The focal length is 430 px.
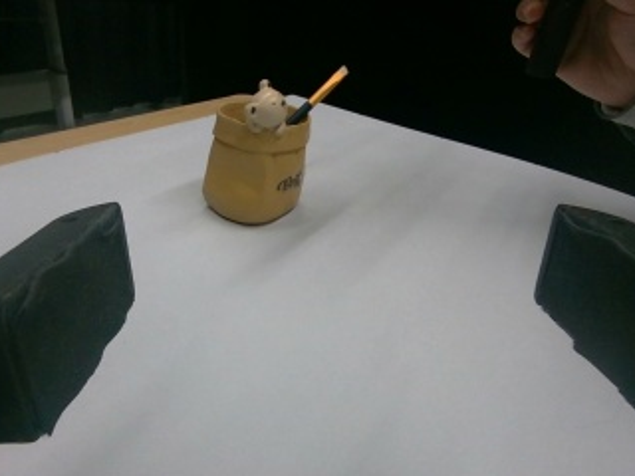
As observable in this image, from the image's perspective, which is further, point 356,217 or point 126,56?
point 126,56

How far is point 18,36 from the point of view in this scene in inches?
64.59

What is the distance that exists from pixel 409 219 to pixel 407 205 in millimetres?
28

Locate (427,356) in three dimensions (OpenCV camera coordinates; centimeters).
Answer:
(6.1, 6.6, 24.2)

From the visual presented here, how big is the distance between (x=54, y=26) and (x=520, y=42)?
1.756 meters

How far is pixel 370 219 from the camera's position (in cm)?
37.4

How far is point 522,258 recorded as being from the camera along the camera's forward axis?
35.3cm

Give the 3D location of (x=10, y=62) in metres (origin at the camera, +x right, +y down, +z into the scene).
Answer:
(-1.208, -0.692, 1.632)

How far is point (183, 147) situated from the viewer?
0.451 m

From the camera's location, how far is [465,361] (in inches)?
9.55

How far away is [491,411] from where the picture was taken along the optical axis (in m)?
0.215

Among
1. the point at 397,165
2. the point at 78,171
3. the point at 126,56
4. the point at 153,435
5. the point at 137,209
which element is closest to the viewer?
the point at 153,435

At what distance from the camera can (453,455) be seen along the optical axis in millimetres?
191

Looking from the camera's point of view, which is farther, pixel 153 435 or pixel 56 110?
pixel 56 110

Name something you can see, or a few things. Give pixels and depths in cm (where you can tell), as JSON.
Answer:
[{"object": "pot", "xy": [256, 167], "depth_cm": 31.1}, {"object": "pencil", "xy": [316, 94]}]

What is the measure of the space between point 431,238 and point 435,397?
16.6cm

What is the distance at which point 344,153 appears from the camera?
510 mm

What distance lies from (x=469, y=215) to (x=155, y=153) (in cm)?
31.5
